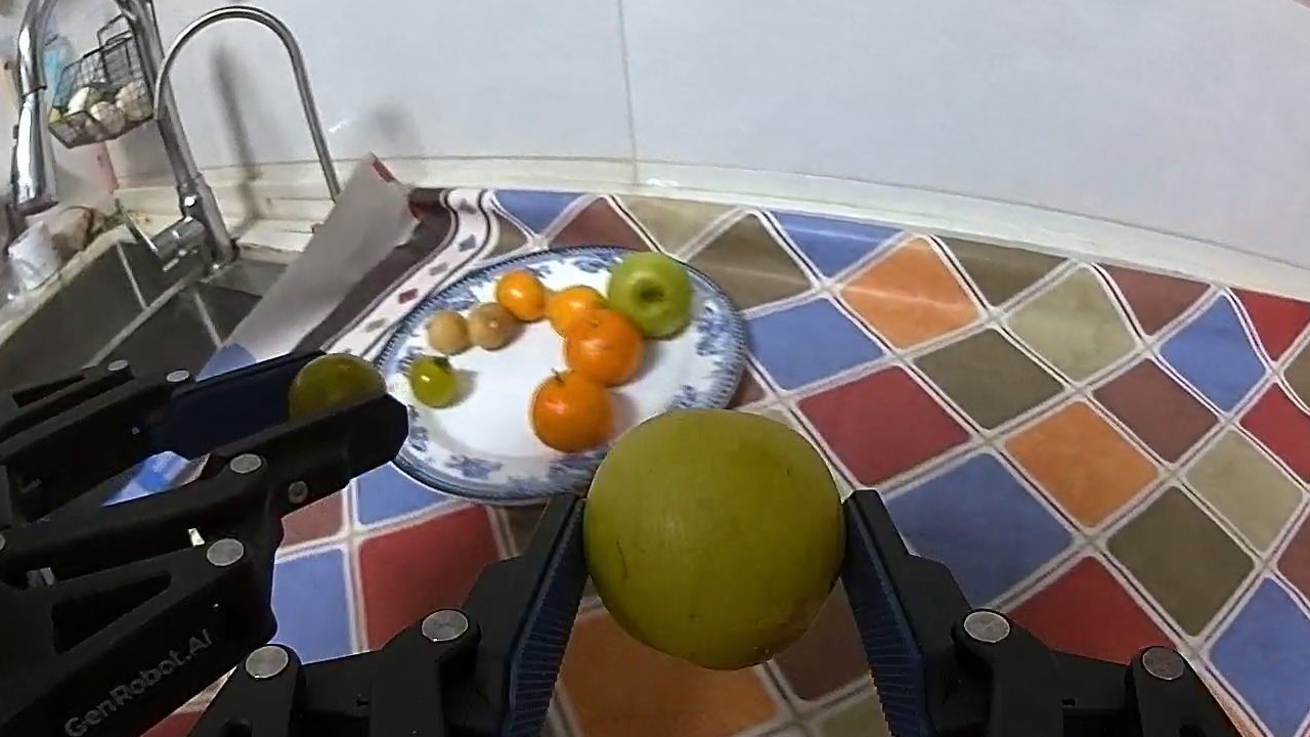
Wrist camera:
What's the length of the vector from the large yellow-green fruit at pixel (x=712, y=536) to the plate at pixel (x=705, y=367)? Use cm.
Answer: 23.5 centimetres.
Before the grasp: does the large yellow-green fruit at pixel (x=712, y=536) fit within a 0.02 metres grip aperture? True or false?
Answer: False.
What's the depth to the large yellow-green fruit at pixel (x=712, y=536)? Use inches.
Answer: 3.9 inches.
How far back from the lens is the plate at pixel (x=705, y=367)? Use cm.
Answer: 33.2 centimetres.
